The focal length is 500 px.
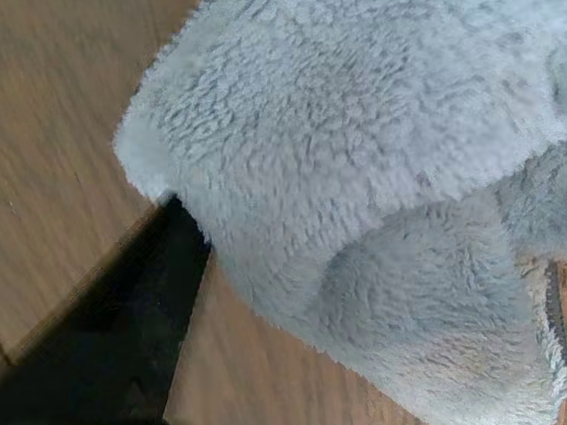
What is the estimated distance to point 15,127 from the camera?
185 mm

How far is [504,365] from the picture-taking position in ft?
0.411

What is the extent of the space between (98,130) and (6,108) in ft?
0.109

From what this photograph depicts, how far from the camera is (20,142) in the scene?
0.187 m

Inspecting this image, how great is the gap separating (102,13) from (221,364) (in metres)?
0.132

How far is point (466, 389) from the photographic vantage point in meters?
0.132

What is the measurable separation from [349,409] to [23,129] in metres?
0.154

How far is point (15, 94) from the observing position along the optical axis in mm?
179

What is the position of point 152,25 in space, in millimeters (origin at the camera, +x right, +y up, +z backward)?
(-37, 53, -150)

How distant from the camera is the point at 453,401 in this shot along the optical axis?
0.444ft

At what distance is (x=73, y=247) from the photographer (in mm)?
202

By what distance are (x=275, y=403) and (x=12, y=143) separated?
0.446ft

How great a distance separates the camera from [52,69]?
16.9 centimetres

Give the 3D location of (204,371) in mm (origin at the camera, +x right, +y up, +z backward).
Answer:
(-31, -64, -213)

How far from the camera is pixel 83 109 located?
0.172 meters

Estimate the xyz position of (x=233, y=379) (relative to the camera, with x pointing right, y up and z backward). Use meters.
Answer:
(-0.020, -0.067, -0.210)
